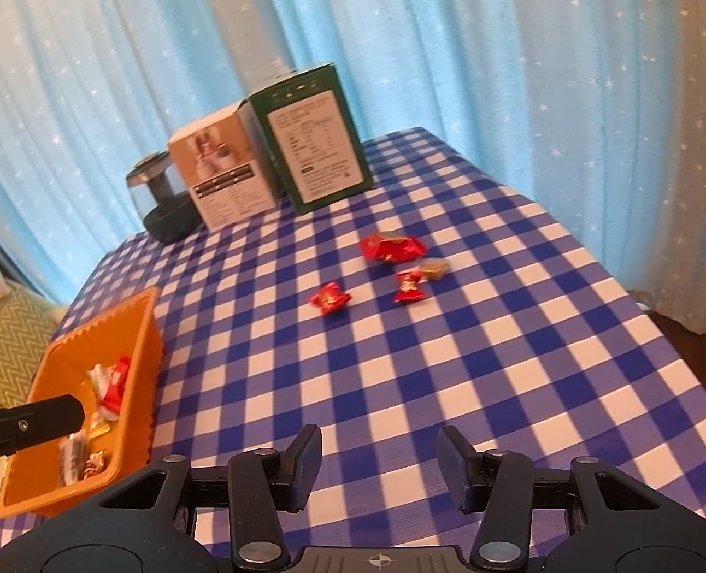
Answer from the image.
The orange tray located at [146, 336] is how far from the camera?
41.1 cm.
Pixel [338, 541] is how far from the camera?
23.2 cm.
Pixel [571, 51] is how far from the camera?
65.8 cm.
